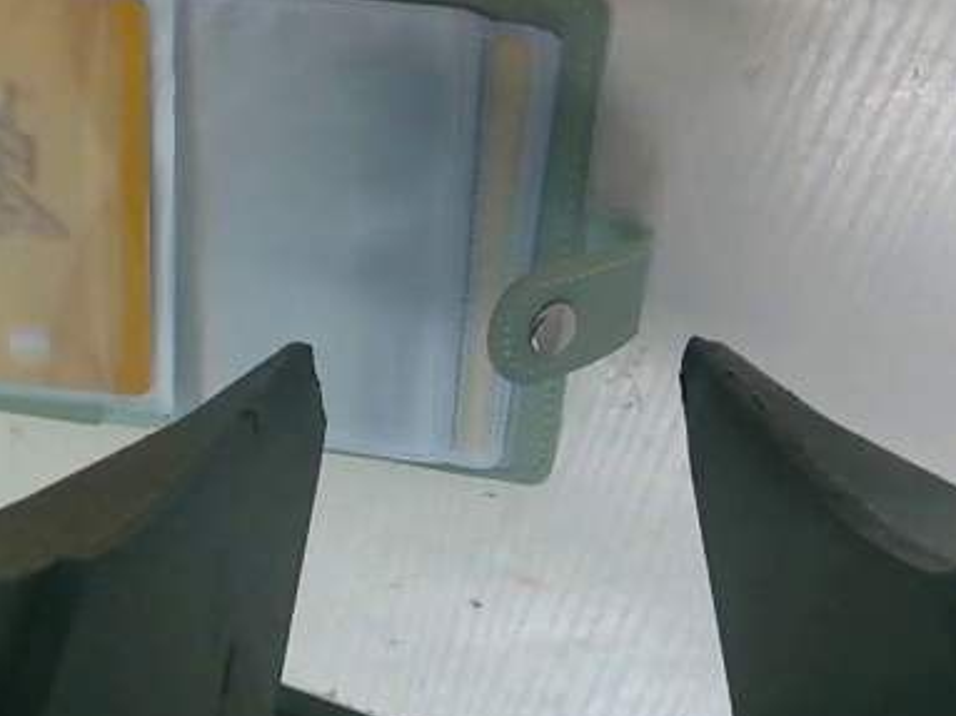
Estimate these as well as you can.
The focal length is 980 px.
Give me the fingertip distance to the wallet at (146, 165).
1) 8.7 centimetres
2) 5.4 centimetres
1

